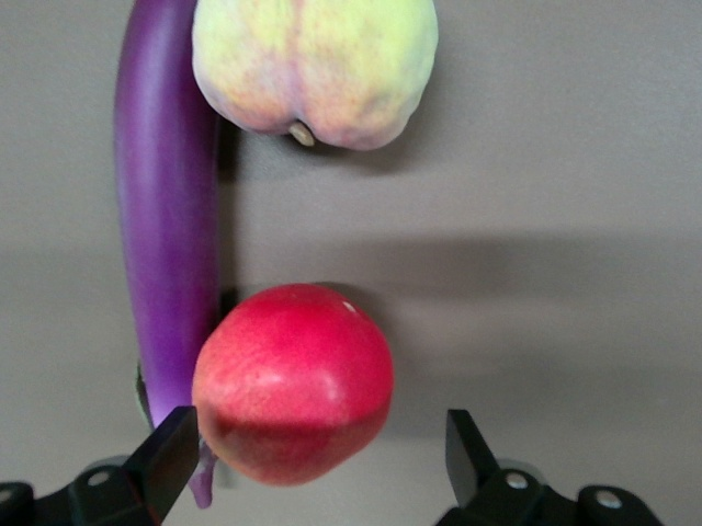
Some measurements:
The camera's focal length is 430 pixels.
Carrying the eggplant to the peach means a horizontal move to the right in the frame.
In camera directions, the red apple-like fruit @ x=293, y=377 must be moved to the eggplant @ x=166, y=219 by 2.1 inches to the left, 2.2 inches up and 0.8 inches forward.
Vertical direction of the eggplant from the peach in the frame: down
